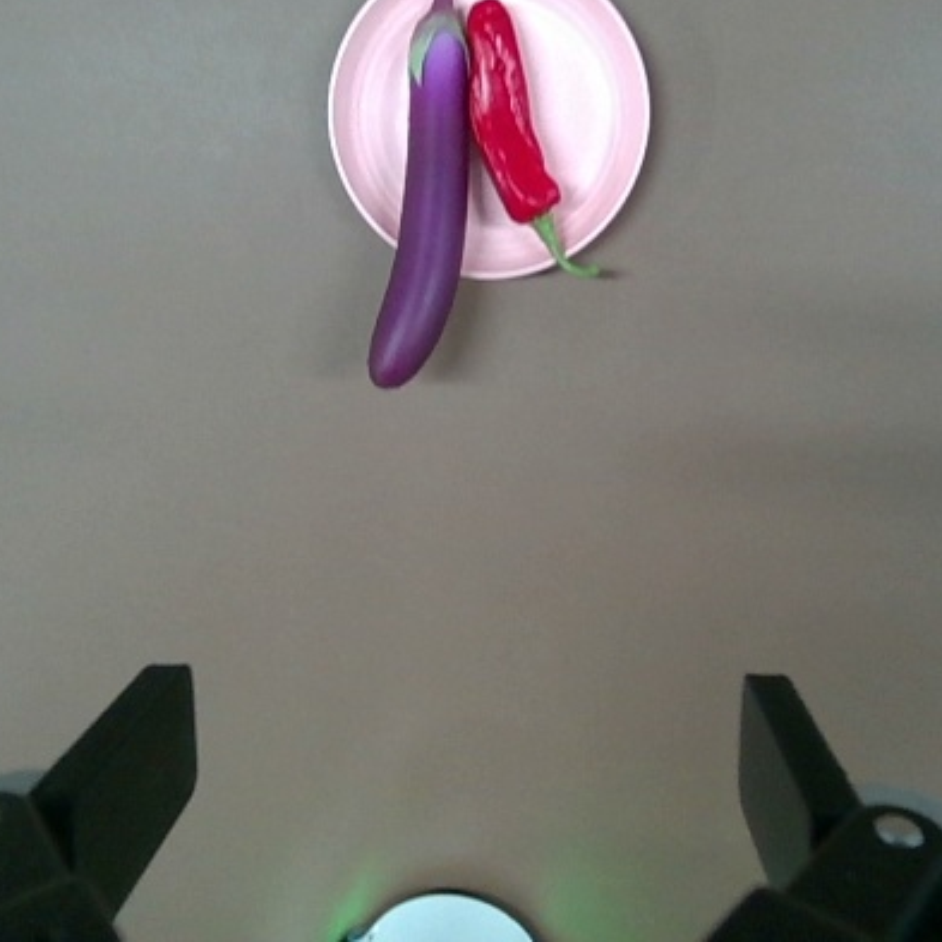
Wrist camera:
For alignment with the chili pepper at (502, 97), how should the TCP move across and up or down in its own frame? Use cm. left 0.6cm / up 19.4cm
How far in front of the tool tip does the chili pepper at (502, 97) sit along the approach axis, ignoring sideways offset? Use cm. 40.5cm
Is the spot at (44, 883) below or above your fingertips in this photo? below
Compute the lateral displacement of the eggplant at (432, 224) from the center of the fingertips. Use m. left 0.046m
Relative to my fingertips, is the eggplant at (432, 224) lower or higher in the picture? higher
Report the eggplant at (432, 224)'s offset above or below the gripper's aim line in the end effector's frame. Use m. up 0.118m
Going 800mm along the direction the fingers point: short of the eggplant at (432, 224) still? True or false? false
